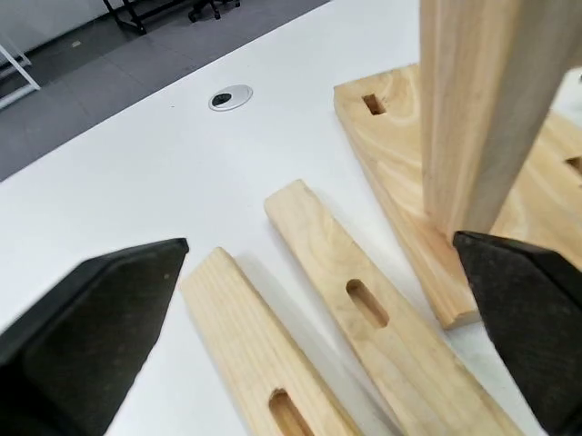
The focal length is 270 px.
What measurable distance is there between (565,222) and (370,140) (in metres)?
0.148

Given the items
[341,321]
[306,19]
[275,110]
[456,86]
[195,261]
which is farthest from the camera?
[306,19]

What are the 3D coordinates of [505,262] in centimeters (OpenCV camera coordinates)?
(5.2, 0.8, 7.2)

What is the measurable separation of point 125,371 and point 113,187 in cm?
30.1

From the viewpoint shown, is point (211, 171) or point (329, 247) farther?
point (211, 171)

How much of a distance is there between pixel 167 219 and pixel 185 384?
15.3 cm

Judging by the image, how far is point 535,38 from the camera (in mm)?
73

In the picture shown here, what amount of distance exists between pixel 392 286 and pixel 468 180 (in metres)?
0.069

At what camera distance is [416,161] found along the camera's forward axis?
220 mm

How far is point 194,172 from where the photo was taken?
0.298 metres

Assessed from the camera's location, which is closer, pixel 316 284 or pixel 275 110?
pixel 316 284

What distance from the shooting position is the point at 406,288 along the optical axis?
7.20 inches

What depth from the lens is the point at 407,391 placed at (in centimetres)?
12.6

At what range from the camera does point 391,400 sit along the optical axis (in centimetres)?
12.4

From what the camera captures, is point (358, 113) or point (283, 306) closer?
point (283, 306)

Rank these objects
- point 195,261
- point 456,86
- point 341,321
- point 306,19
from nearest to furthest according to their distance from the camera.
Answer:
point 456,86
point 341,321
point 195,261
point 306,19

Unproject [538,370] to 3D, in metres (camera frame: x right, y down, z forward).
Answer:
(0.053, 0.031, 0.062)

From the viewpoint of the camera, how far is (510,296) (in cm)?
7.0

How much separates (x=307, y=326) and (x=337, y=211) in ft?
0.327

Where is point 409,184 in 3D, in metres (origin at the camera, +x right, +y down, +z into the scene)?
(0.078, -0.036, 0.207)

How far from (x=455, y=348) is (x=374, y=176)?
0.134 m

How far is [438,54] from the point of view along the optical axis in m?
0.107

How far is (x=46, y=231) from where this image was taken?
0.275 metres
